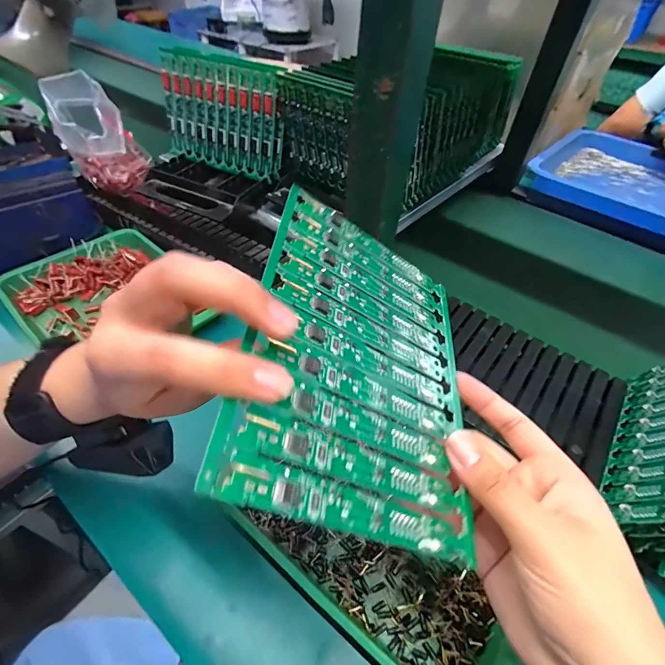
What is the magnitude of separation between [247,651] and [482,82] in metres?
0.581

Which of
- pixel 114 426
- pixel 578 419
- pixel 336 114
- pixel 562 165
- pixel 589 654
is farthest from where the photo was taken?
pixel 562 165

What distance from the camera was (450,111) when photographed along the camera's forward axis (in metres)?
0.430

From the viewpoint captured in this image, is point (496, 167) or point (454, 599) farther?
point (496, 167)

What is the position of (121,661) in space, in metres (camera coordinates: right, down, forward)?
(-0.207, 0.323, 0.375)

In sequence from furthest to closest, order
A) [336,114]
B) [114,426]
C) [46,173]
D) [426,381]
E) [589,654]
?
[46,173] > [336,114] > [114,426] > [426,381] > [589,654]

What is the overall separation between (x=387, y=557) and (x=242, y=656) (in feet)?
0.353

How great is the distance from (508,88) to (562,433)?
481 mm

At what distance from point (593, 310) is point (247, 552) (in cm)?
60.0

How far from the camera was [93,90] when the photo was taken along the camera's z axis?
474 mm

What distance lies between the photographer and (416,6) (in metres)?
0.233

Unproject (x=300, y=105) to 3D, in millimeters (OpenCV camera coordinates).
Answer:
(-35, -251, 422)

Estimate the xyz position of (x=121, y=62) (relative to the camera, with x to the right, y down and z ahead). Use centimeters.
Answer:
(-61.9, -79.2, 111.8)

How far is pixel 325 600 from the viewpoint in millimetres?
246

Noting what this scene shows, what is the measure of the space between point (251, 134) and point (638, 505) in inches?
20.08

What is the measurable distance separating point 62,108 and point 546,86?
2.227 ft

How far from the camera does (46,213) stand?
45.7 cm

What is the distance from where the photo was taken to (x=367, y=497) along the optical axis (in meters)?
0.142

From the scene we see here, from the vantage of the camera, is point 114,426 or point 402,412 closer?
point 402,412

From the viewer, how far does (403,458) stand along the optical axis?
162 mm

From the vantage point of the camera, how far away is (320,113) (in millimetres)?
415

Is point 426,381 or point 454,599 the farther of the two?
point 454,599

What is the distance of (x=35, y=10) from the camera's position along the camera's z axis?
29.47 inches
